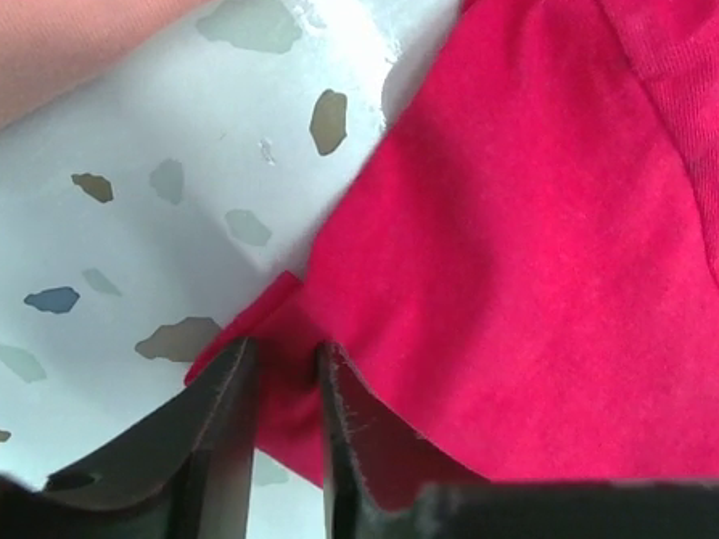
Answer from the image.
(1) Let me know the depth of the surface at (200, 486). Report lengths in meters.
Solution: About 0.072 m.
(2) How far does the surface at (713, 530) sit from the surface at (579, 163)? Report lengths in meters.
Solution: About 0.128 m.
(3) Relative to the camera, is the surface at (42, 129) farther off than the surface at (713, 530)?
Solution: Yes.
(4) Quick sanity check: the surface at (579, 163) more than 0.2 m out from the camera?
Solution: No.
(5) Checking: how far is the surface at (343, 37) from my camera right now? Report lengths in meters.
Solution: About 0.129 m.
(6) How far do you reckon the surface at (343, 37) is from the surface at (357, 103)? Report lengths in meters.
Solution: About 0.014 m.
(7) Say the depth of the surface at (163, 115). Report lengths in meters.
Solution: About 0.126 m.
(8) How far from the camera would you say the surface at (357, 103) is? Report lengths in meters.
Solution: About 0.135 m.
